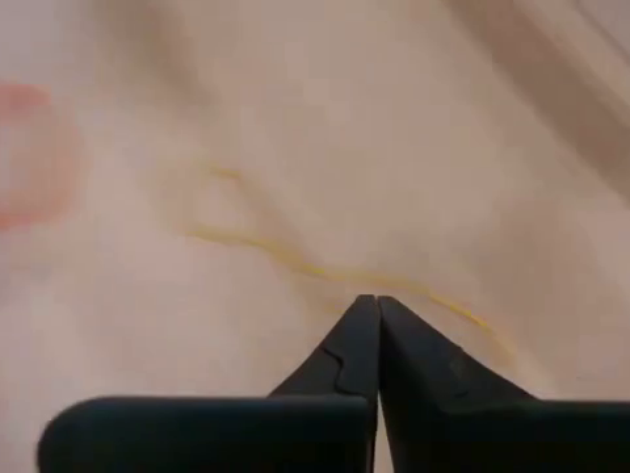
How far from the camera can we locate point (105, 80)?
0.19 meters

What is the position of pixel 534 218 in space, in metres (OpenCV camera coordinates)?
(0.087, -0.007, 0.163)

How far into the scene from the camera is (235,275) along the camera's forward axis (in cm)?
16.7

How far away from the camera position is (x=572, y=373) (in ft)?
0.49

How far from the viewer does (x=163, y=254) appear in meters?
0.17

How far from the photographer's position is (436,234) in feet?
0.54

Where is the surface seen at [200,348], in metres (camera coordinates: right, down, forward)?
(-0.043, 0.042, 0.163)

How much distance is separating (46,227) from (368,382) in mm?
164

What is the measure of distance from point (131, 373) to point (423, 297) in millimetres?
113

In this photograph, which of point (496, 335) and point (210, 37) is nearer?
point (496, 335)

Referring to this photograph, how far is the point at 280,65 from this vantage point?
0.18 meters

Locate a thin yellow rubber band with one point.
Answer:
[306,268]

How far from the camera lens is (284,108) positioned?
18.0 centimetres

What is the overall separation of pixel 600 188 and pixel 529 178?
0.094 ft

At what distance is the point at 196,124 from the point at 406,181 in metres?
0.09

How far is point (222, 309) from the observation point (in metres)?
0.17

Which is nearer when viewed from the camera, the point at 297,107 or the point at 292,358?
the point at 292,358
